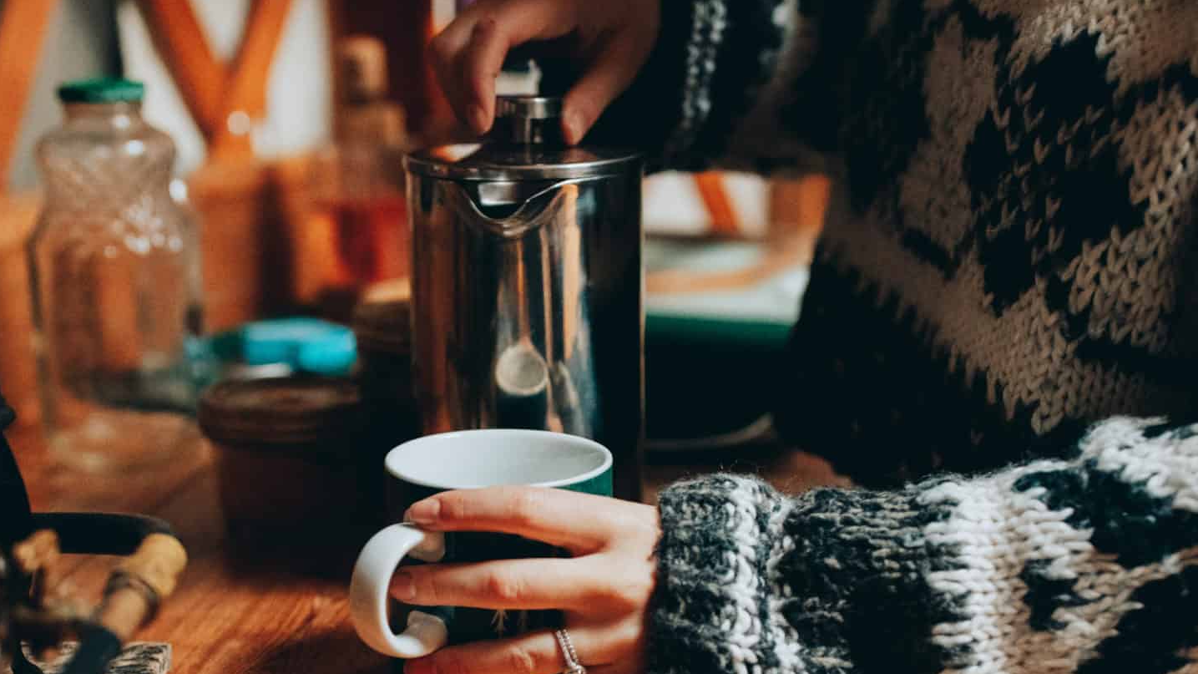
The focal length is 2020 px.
Input: Judge whether the surface at 1046,14 lies more than 30cm away from the camera. Answer yes or no.
Output: Yes.
Input: What distance separates the glass jar @ 114,285 from the white ceramic mug @ 462,546, in centimeters? Digits only.
Output: 52.1
Input: Camera-wise, the white ceramic mug @ 462,546 or the glass jar @ 114,285, which is closer?
Output: white ceramic mug
Input: how far away is the stainless steel french press from the camera in this shot
Measure in centimeters. Digits only.
Output: 80.8
Input: How much distance separates the camera from the surface at 1141,220, in centimeters? Digits only.
Output: 74.5
Input: please estimate depth for the surface at 604,263
Measure in centimeters. Digits only.
Output: 81.9
Input: Please tell me the depth of the surface at 1080,294 as seen from the camera. Measure in centimeters. Digits only.
Output: 76.4
